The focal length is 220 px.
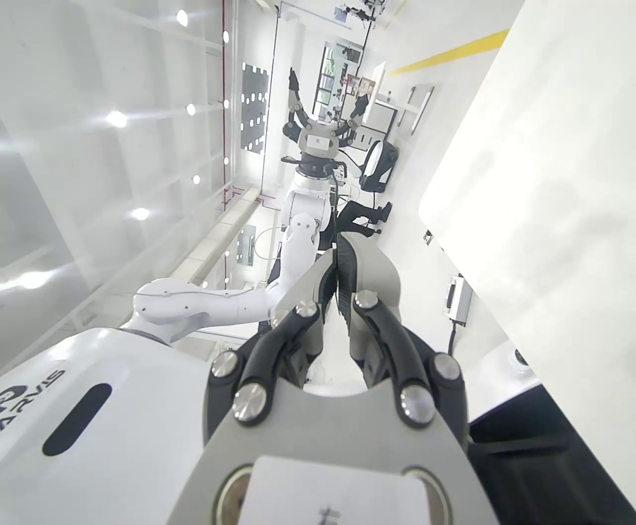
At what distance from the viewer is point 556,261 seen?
0.282 meters

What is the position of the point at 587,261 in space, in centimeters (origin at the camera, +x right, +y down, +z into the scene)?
(28.5, 1.8, 25.2)

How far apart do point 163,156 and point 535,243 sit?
20.946ft

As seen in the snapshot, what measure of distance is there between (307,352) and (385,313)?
34 mm

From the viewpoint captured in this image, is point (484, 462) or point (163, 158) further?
point (163, 158)

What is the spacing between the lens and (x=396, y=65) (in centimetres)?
410.9

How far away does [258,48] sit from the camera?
608.1 cm

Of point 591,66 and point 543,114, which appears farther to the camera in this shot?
point 543,114

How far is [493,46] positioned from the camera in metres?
1.599

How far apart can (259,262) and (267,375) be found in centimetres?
738.5

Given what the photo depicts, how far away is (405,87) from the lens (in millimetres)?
3374

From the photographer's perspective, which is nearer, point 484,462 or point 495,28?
point 484,462

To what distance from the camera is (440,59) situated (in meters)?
2.395

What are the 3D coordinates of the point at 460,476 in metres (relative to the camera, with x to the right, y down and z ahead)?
(0.026, 0.049, 0.047)

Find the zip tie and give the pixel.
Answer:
(337, 263)

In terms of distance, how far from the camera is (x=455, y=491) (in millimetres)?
45

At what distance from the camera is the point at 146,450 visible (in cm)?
26.1

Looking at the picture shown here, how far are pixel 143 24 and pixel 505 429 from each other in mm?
6743
